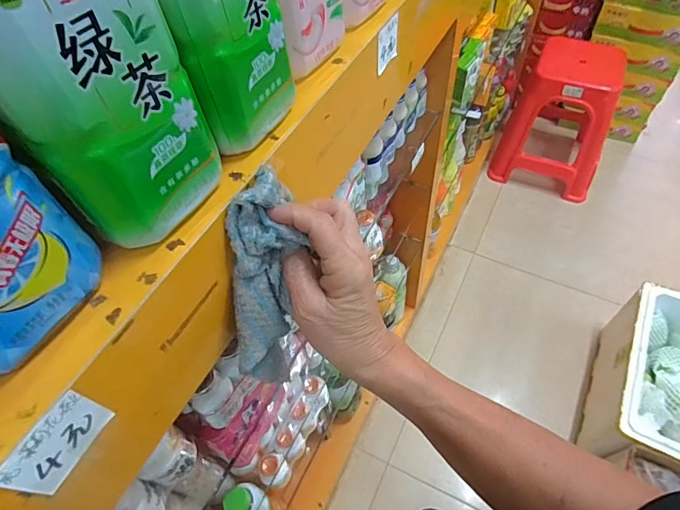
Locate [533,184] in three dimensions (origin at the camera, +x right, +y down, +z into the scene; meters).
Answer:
(0.814, -0.294, 1.756)

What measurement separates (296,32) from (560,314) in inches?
55.39

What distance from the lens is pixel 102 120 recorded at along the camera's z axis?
0.210 meters

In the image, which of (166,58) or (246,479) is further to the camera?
(246,479)

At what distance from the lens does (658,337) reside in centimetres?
113.6

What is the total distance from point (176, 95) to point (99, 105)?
1.70 inches

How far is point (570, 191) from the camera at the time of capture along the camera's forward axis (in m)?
1.705

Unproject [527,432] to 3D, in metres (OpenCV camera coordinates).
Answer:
(0.137, 0.129, 0.305)

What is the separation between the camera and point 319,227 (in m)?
0.294

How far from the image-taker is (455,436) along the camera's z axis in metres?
0.306

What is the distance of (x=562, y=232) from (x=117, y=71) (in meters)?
1.718

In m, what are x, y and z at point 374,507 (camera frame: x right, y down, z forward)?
(0.094, 0.679, 1.158)

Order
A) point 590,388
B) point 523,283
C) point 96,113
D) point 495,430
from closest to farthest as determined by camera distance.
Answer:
point 96,113, point 495,430, point 590,388, point 523,283

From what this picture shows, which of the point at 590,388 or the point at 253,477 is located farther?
the point at 590,388

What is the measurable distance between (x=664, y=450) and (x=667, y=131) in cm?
160.4

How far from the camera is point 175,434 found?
43.3 centimetres

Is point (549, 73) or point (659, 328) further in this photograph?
point (549, 73)

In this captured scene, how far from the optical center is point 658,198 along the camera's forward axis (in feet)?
5.465

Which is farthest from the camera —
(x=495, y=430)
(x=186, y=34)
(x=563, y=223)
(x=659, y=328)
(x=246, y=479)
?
(x=563, y=223)

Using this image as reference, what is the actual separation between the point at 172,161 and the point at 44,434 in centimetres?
15.5

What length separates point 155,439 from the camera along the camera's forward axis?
312 mm

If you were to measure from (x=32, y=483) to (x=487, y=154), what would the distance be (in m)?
1.940

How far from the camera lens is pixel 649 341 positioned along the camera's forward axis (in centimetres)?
108.8
